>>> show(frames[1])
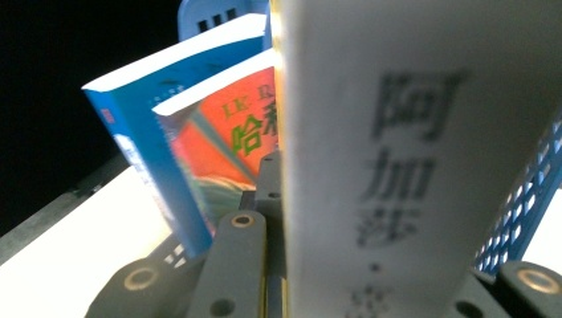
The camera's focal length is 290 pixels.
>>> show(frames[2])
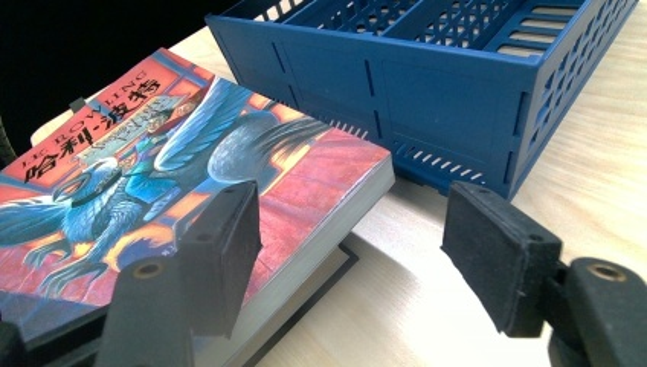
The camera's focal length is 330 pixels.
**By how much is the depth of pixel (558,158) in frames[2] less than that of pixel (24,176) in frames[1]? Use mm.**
324

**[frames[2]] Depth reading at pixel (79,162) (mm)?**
221

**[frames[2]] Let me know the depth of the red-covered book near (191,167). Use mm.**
182

